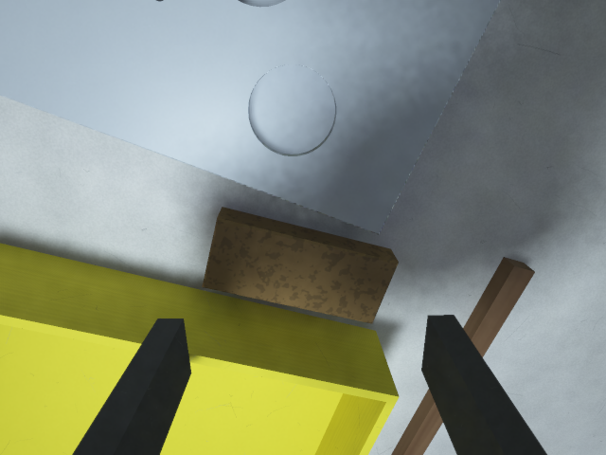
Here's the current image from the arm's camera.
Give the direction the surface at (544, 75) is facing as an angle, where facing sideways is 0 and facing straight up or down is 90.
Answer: Around 90 degrees
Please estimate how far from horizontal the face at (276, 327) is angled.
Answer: Around 90 degrees
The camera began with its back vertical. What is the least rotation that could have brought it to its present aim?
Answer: Around 67 degrees
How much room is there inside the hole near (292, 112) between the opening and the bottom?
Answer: Around 0.4 cm
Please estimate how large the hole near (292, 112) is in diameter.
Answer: Around 2.9 cm
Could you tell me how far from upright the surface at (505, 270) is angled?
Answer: Around 1 degree
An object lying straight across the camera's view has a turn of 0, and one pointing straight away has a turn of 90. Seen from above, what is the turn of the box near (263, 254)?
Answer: Around 16 degrees
